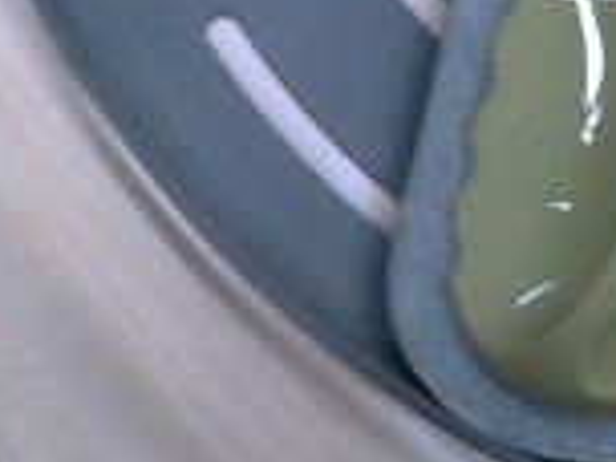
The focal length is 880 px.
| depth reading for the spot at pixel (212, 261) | 0.202 m |
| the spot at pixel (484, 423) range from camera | 0.179 m |
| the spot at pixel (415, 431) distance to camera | 0.204 m |
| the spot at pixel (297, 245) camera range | 0.202 m |
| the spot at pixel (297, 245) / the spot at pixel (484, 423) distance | 0.057 m |
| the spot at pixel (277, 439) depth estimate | 0.202 m |
